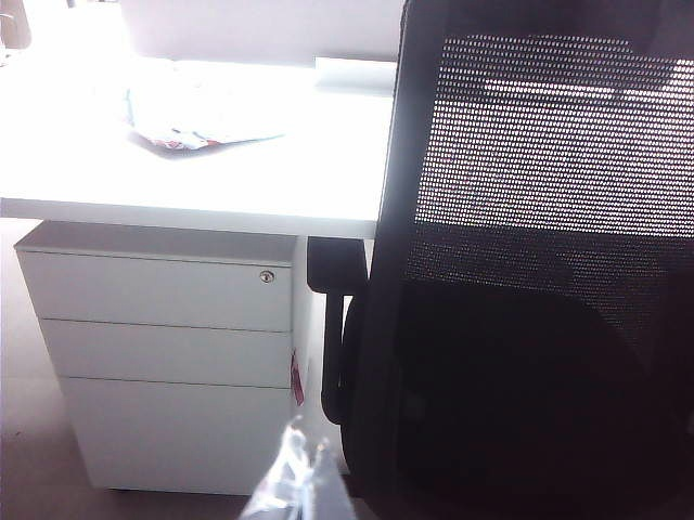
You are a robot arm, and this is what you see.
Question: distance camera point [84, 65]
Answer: 44.1 inches

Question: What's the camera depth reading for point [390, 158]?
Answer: 17.1 inches

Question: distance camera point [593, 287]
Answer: 20.9 inches

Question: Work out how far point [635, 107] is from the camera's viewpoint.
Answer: 15.7 inches

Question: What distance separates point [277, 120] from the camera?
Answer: 29.6 inches

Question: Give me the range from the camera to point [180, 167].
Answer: 24.5 inches

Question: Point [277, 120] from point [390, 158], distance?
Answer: 14.7 inches

